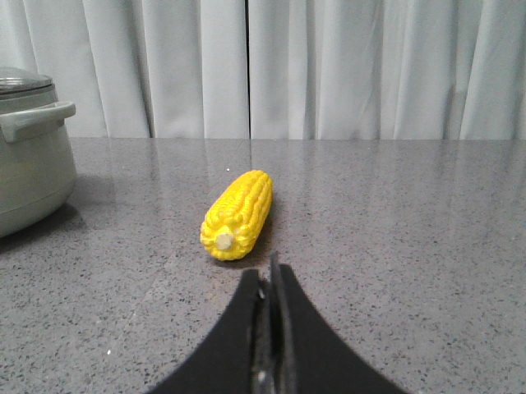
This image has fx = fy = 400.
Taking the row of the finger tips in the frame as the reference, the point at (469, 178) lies above it.
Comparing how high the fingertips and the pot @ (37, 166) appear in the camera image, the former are lower.
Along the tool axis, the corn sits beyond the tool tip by 193 mm.
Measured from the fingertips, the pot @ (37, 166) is 346 mm away.
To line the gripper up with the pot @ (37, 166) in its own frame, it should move 215 mm to the left and 45 mm down.
